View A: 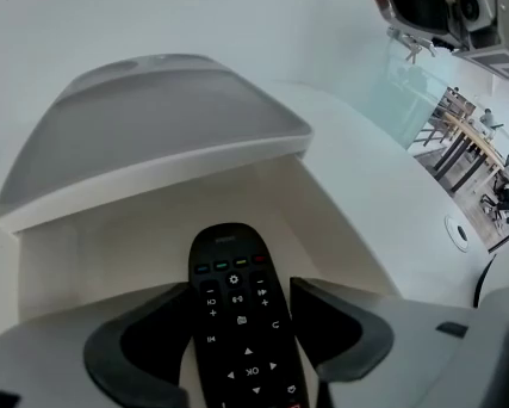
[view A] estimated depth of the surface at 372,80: 51.2 centimetres
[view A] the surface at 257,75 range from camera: 38.7 centimetres
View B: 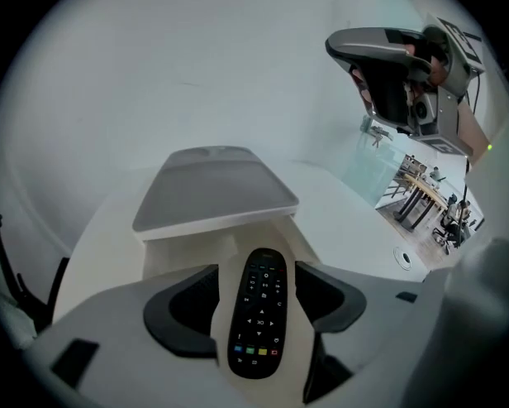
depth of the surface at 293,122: 40.8 centimetres
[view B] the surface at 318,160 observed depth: 53.3 centimetres
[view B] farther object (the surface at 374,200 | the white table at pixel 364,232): The surface at 374,200
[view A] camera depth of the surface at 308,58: 39.4 centimetres
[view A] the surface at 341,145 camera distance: 25.2 centimetres
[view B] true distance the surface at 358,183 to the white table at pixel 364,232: 66.9 centimetres
